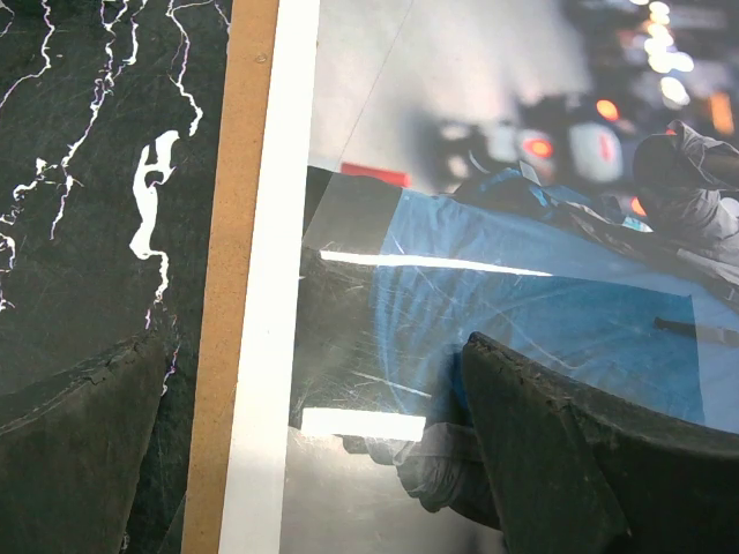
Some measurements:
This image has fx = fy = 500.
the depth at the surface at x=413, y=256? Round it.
Looks like 17 cm.

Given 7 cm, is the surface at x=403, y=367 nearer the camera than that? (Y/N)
N

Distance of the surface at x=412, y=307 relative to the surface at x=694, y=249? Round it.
About 10 cm, straight-line.

